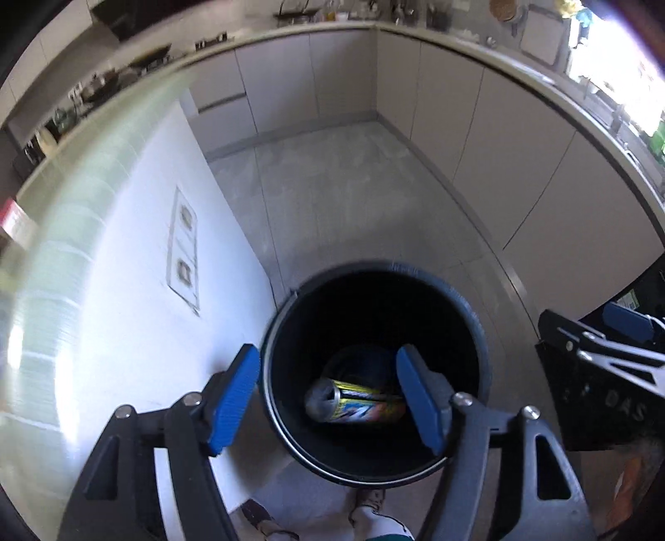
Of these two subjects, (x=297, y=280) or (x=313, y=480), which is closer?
(x=313, y=480)

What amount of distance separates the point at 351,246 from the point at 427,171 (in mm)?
697

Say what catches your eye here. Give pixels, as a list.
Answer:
- black bin (470, 333)
- can (358, 402)

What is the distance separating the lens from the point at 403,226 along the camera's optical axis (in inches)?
43.54

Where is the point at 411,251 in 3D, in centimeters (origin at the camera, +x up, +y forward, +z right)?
(14.3, 104.4, 37.2)

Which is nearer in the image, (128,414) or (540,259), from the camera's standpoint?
(128,414)

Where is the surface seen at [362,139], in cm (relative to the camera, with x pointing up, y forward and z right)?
(94.5, 145.5, 24.4)

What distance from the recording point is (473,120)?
0.761m

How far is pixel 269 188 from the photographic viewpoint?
4.316 ft

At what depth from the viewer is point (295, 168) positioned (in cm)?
136.9

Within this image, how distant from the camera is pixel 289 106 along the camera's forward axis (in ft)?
4.237

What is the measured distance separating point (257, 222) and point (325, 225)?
1.121 feet

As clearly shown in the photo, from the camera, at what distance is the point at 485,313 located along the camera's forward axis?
2.874ft

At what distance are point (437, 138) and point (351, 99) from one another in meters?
0.645

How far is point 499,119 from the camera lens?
623 mm

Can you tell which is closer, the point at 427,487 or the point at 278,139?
the point at 427,487

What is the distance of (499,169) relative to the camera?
76.0 cm

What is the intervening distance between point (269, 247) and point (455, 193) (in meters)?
0.972
